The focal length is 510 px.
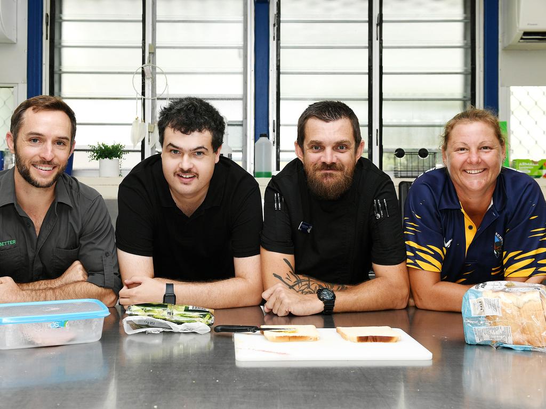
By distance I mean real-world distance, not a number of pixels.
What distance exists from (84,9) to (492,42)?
3.41 metres

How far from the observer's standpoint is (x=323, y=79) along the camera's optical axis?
4273mm

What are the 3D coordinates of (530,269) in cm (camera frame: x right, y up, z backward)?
(82, -21, -163)

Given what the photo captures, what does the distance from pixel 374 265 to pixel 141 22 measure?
11.1 feet

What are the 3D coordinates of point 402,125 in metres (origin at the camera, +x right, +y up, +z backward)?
(1.08, 0.66, -4.28)

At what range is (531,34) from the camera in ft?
13.1

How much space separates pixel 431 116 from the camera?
4.29 metres

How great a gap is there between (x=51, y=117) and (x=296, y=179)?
0.86 meters

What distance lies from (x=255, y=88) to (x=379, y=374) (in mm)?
3562

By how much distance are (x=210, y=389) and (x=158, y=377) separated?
11 centimetres

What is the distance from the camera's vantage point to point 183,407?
2.42ft

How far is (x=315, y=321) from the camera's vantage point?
53.3 inches

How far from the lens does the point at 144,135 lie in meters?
3.54

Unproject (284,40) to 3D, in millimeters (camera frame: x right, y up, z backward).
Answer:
(100, 1374, -4262)

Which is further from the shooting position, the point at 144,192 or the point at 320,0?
the point at 320,0

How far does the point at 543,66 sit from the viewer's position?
4164 mm

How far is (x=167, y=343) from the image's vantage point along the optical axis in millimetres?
1097

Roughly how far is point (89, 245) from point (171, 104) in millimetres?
562

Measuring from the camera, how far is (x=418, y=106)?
169 inches

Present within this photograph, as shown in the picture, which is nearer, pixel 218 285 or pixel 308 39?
pixel 218 285
